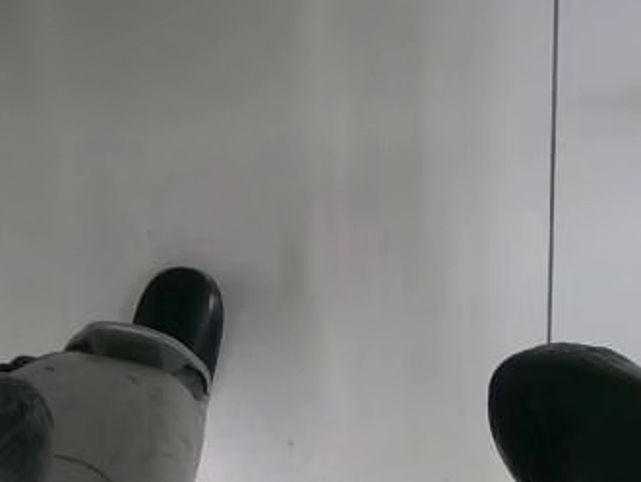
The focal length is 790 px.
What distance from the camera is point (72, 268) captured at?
0.582 m

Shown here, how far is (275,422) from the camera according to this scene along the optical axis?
59.3 cm

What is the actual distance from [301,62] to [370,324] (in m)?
0.205

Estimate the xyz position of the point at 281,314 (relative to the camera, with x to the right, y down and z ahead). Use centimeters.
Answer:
(-3.0, 5.6, 59.8)

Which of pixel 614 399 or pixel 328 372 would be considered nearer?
pixel 614 399

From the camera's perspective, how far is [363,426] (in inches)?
23.65

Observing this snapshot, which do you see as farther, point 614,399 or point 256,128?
point 256,128

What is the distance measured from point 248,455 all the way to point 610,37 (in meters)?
0.418

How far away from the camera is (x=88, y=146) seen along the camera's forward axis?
590 mm

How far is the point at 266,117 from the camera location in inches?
23.77

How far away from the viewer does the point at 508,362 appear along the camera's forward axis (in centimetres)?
10.7

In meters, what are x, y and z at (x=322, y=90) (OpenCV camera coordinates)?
(-0.001, -0.113, 0.609)

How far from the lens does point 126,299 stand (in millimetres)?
583

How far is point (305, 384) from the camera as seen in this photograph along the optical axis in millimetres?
597

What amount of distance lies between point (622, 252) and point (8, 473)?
61.0cm

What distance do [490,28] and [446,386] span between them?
0.272 metres

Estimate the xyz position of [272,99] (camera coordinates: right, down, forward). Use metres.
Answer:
(-0.038, -0.106, 0.605)

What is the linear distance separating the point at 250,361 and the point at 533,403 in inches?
19.98

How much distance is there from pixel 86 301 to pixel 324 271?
183 mm

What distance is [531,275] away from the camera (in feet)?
2.034
